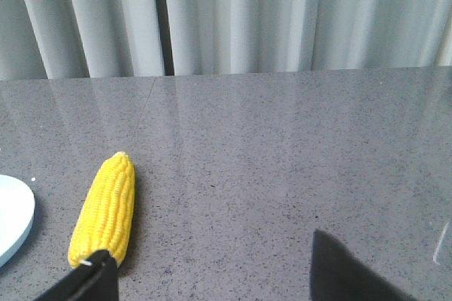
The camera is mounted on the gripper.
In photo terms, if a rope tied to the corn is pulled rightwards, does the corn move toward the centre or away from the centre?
Toward the centre.
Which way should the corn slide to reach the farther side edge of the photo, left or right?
Right.
